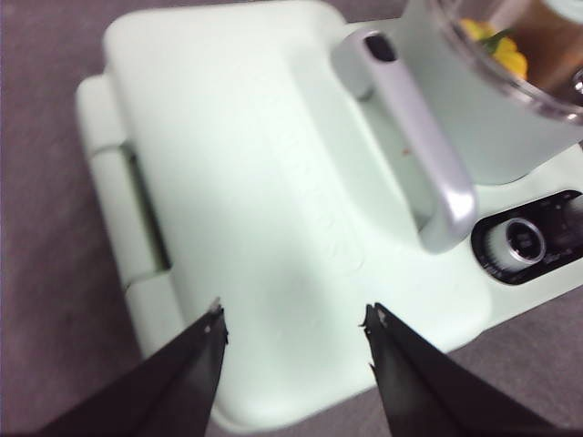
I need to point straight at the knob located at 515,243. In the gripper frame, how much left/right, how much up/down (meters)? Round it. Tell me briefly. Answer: Move 0.14 meters right and 0.04 meters down.
